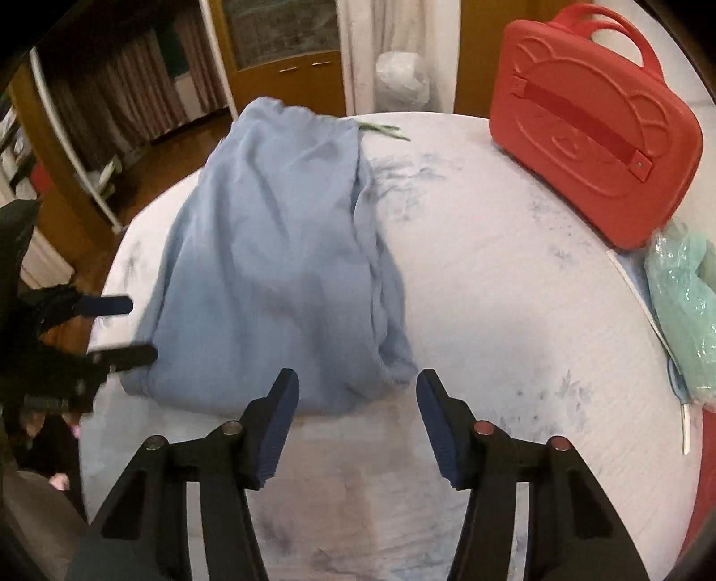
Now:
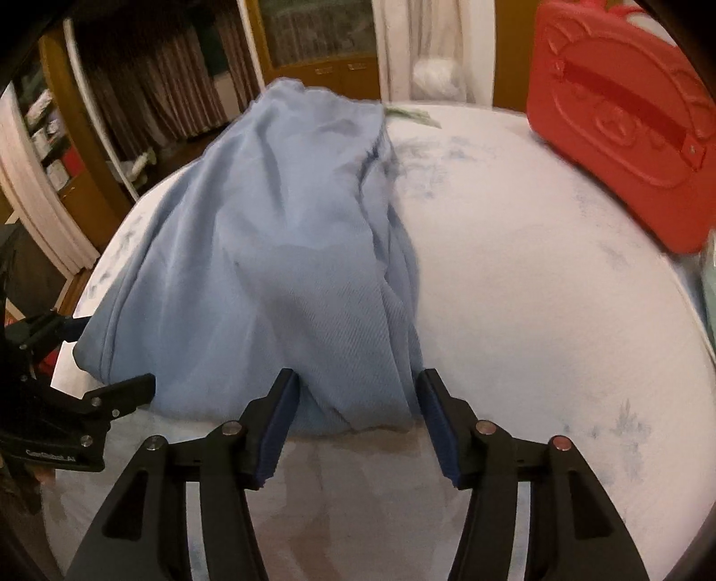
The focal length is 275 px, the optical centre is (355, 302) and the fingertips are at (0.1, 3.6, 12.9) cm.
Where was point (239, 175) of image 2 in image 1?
[242, 207]
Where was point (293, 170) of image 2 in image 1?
[290, 200]
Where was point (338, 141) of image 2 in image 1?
[324, 167]
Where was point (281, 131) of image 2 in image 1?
[270, 157]
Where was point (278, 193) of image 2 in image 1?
[281, 224]
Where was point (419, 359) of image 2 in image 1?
[408, 356]
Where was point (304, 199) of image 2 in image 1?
[304, 229]
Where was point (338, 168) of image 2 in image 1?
[328, 196]
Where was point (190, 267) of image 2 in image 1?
[212, 294]
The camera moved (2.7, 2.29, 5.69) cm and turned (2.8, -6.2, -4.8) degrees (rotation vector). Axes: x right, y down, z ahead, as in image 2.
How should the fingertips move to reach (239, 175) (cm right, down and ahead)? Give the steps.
In image 1: (242, 207)
Lens distortion: too large to triangulate
Depth by eye ≈ 20.9 cm
Right of the camera ≈ -10.2 cm
Down from the camera ≈ -11.3 cm
From the fingertips = (right, down, depth) − fingertips = (-10.2, -11.3, 20.9) − (0.1, 3.6, 12.9) = (-10.3, -14.9, 8.0) cm
Between the fingers? no
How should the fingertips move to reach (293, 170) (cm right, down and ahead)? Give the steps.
In image 1: (290, 200)
Lens distortion: too large to triangulate
Depth by eye ≈ 20.7 cm
Right of the camera ≈ -5.1 cm
Down from the camera ≈ -11.1 cm
From the fingertips = (right, down, depth) − fingertips = (-5.1, -11.1, 20.7) − (0.1, 3.6, 12.9) = (-5.2, -14.7, 7.8) cm
Between the fingers? no
